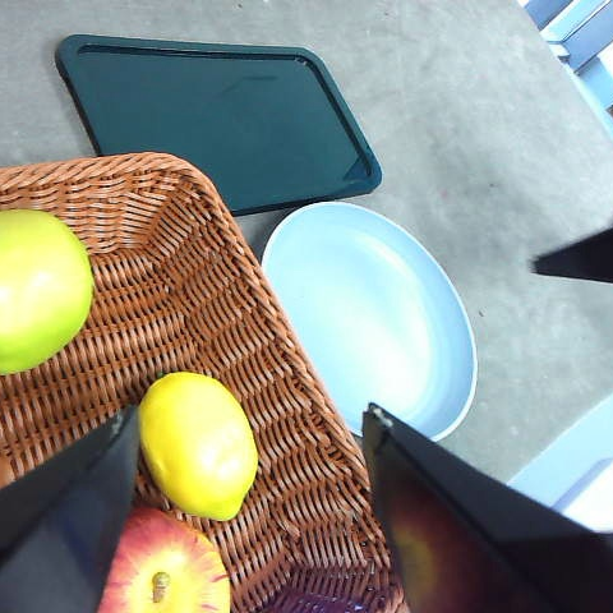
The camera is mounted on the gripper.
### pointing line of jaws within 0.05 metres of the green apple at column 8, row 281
No.

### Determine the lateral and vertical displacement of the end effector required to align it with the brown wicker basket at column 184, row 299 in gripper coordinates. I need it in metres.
Aligning the claw with the brown wicker basket at column 184, row 299 in the tool frame takes 0.044 metres left and 0.054 metres down.

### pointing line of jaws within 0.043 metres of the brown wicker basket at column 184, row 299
No.

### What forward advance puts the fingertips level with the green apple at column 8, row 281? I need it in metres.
Along where the gripper points, the separation between its tips and the green apple at column 8, row 281 is 0.128 metres.

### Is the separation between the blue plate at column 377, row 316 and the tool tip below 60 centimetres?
Yes.

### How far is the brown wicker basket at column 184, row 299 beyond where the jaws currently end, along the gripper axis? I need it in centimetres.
The remaining forward travel before the fingers are even with the brown wicker basket at column 184, row 299 is 23.6 centimetres.

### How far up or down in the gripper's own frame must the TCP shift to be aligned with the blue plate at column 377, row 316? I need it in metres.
The up/down offset of the blue plate at column 377, row 316 from the tool axis, in gripper coordinates, is 0.101 metres down.

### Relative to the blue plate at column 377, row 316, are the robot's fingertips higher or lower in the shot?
The robot's fingertips are lower in the shot.

